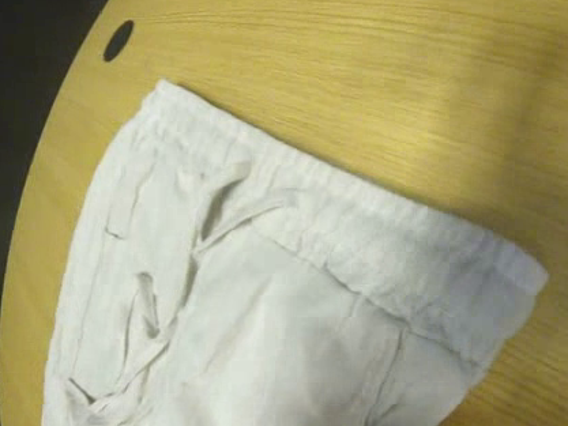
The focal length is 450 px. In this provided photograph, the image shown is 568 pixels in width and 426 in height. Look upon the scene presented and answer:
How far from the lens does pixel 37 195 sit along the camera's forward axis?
48.8 centimetres

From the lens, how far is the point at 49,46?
1.590 ft

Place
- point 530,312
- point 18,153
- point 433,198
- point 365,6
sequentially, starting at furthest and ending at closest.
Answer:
point 18,153 > point 365,6 > point 433,198 > point 530,312

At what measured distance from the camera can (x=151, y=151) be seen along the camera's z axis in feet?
0.956

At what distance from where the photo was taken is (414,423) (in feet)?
0.425

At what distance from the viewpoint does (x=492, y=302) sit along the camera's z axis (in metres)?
0.135

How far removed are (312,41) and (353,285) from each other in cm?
15.9

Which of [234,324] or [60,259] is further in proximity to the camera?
[60,259]

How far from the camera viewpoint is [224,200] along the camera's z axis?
22.9 centimetres

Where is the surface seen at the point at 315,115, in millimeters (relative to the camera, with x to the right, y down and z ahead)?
(15, -57, 217)

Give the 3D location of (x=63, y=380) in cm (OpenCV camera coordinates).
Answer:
(-20.9, 16.5, 33.7)

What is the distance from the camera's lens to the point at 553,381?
11.8cm

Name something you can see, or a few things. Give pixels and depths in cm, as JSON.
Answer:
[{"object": "waistband", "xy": [353, 234], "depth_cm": 17.5}, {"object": "white trousers", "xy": [233, 324], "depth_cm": 19.9}, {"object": "desk", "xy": [559, 91], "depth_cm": 14.0}]

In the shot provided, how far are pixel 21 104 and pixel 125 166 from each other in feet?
1.061

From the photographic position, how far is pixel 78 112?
0.450 metres

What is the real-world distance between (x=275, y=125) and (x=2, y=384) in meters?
0.675

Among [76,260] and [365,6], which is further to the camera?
[76,260]

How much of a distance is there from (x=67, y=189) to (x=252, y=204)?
29.4cm
